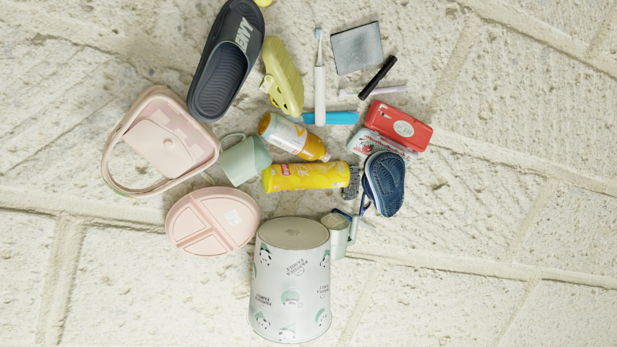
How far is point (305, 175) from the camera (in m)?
1.06
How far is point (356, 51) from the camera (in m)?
1.01
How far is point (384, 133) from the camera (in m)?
1.11
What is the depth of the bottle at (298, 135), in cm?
104.5
